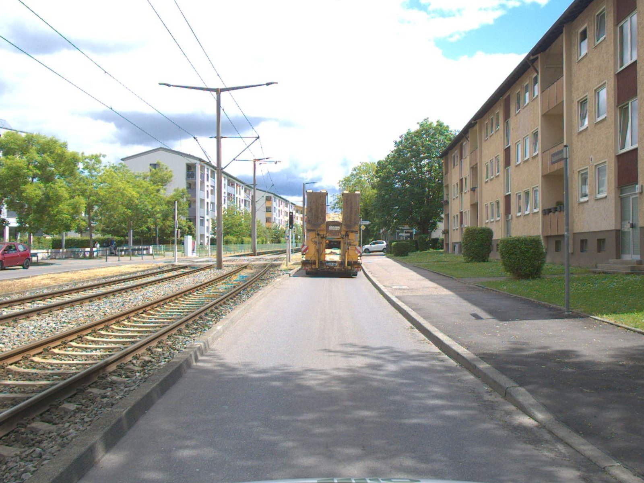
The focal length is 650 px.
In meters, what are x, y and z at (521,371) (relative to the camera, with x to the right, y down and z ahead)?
(2.13, 1.33, 6.90)

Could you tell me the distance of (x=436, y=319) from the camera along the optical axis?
38.2ft

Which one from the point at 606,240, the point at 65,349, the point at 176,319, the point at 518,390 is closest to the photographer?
the point at 518,390

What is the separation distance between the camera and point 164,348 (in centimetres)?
953

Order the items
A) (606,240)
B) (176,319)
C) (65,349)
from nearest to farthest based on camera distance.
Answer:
1. (65,349)
2. (176,319)
3. (606,240)

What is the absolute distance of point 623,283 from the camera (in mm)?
15580

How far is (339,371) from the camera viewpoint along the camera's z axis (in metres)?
7.52

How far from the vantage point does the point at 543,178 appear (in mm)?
30954

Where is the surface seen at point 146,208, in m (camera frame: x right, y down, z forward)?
(-15.47, -2.76, 57.76)

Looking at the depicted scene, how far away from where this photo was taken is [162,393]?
623 centimetres

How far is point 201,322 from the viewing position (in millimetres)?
12575

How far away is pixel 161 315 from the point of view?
1433 cm

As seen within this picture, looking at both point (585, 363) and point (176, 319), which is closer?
point (585, 363)

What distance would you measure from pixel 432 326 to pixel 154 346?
450 cm

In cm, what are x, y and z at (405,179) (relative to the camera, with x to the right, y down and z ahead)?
(882, -623, 6808)

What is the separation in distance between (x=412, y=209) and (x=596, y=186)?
44399 mm

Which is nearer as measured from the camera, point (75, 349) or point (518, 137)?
point (75, 349)

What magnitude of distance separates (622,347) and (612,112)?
56.4 feet

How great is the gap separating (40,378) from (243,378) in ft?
8.90

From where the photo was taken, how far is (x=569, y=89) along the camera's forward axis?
2723 cm

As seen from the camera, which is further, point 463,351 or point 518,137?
point 518,137

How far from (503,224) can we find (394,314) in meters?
28.4

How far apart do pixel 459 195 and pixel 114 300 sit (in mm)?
44233
